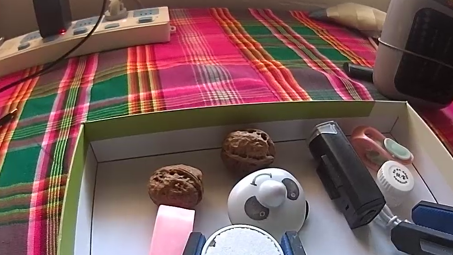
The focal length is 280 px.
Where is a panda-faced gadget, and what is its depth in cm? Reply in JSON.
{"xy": [267, 199], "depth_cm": 14.0}
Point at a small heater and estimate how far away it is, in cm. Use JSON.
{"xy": [428, 43], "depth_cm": 20.7}
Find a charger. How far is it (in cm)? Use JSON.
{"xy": [52, 9], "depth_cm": 23.5}
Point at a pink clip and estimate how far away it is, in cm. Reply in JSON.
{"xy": [378, 147], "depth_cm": 17.8}
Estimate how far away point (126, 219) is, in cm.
14.5
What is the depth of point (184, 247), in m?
0.116
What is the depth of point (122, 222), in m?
0.144
